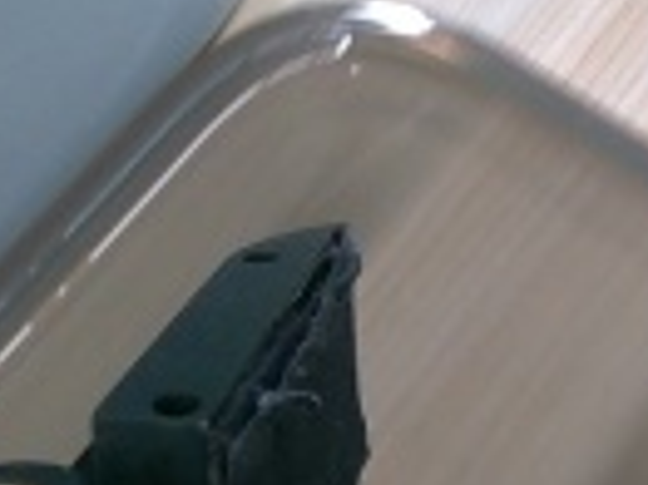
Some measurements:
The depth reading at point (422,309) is 16cm.
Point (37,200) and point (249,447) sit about 10cm from each other.
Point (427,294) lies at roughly 17cm from the camera.
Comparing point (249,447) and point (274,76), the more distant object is point (274,76).
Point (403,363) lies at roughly 16cm from the camera.
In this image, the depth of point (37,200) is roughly 17cm.
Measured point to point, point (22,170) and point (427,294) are 6cm apart.
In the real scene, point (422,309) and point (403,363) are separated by 1cm, point to point.
